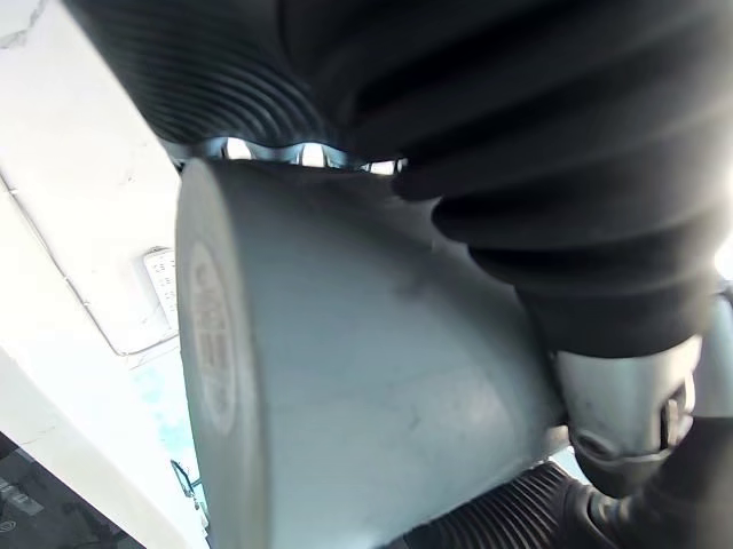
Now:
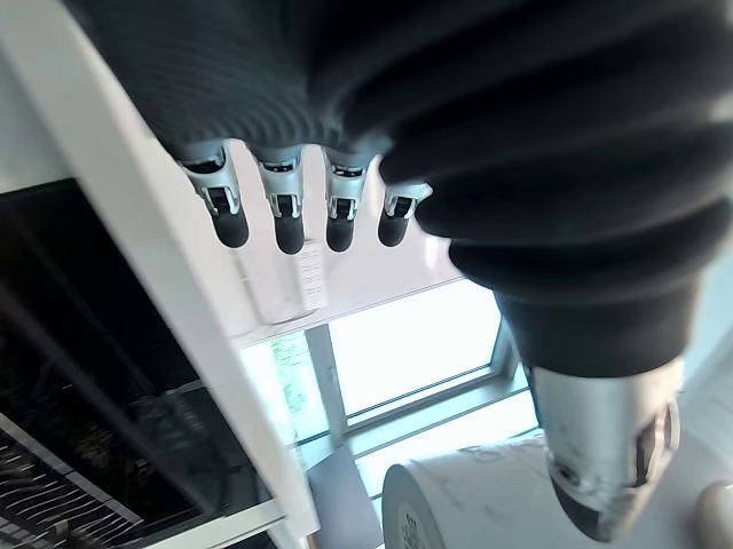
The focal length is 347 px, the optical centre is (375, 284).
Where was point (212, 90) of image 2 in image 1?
on the gripper
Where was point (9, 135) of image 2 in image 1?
out of view
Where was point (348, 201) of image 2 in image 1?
moved
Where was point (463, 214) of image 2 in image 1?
on the gripper
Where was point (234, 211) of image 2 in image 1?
moved
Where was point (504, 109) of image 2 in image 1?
on the gripper
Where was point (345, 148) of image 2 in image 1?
on the gripper
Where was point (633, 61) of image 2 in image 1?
on the gripper
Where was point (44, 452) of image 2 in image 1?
out of view
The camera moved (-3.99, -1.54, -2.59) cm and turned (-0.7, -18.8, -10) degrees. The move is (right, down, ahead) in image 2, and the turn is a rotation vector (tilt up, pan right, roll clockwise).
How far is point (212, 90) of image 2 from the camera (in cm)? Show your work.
Match in image 1: it moves with the camera, so can't triangulate
Depth by eye ≈ 6.7 cm
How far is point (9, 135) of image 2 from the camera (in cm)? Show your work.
Match in image 1: out of view, so can't triangulate
Depth by eye ≈ 22.0 cm
